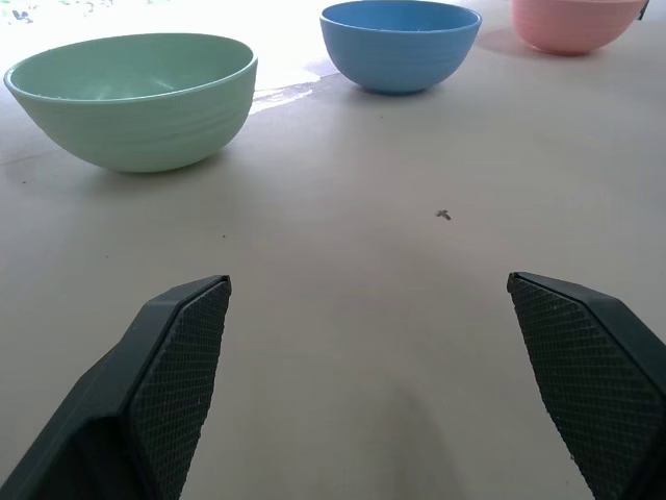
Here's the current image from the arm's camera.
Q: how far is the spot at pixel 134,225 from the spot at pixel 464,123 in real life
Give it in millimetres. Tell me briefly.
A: Somewhere around 231 mm.
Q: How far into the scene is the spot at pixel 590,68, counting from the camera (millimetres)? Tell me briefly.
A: Approximately 403 mm.
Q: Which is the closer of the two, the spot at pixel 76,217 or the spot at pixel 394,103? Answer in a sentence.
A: I'd say the spot at pixel 76,217.
